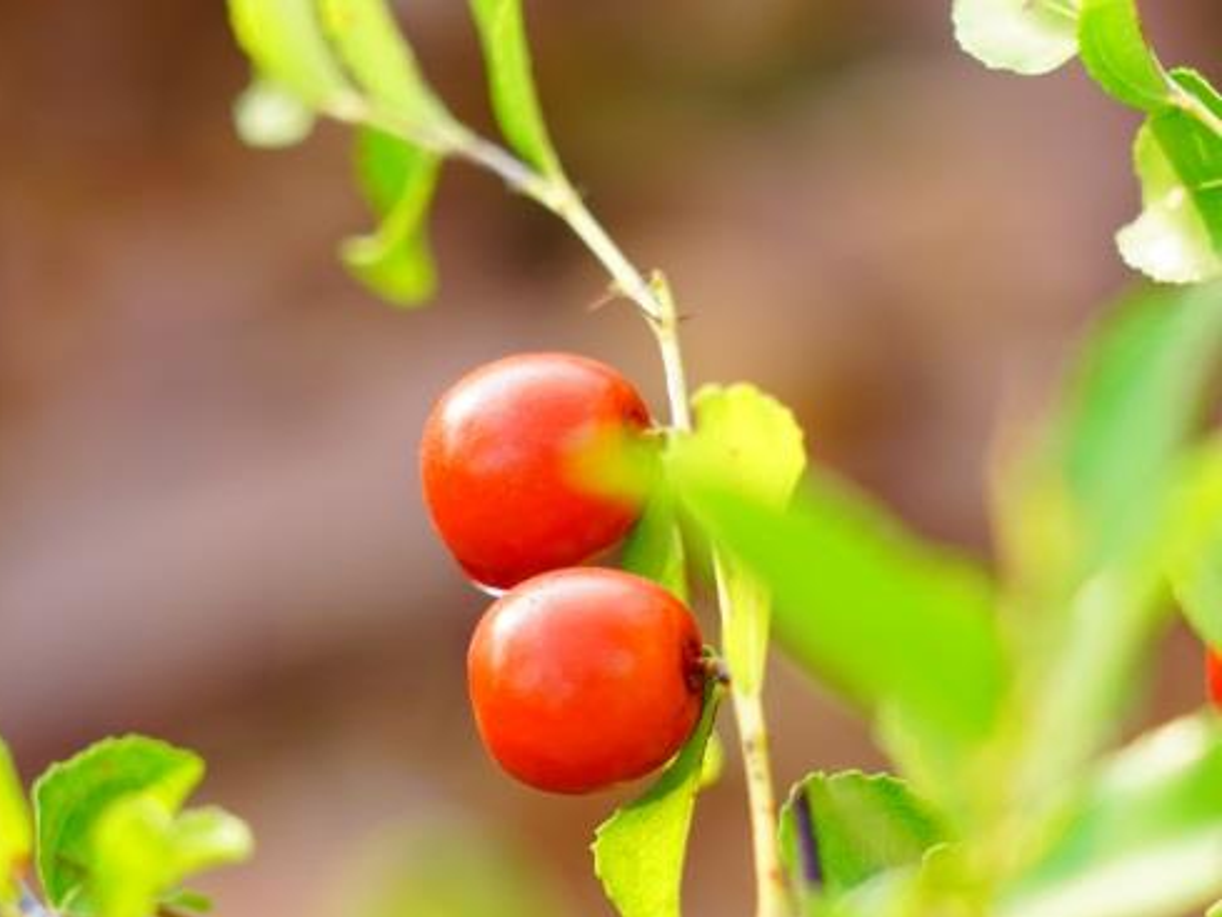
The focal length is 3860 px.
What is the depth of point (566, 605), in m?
0.317
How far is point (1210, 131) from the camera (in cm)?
32.9
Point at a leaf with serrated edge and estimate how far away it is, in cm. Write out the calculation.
Pixel: (760, 473)
Endpoints: (743, 383), (748, 693)
Span in pixels = sqrt((748 - 743)**2 + (693 - 383)**2) = 310 px
True span ~ 2.5 cm
Depth = focal length * true span / span in pixels = 3860 * 2.5 / 310 = 31.1 cm
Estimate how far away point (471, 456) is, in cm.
33.6
